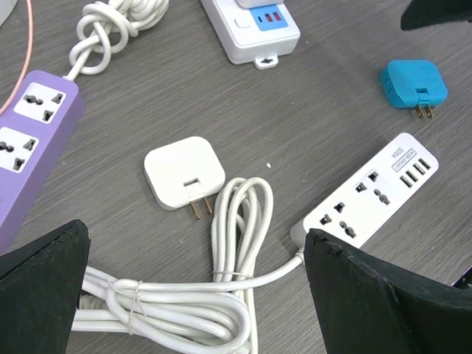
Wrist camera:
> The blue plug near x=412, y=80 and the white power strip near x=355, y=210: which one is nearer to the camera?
The white power strip
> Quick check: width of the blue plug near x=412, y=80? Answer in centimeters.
7.4 centimeters
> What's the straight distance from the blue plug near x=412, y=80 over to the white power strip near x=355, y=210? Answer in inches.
7.5 inches
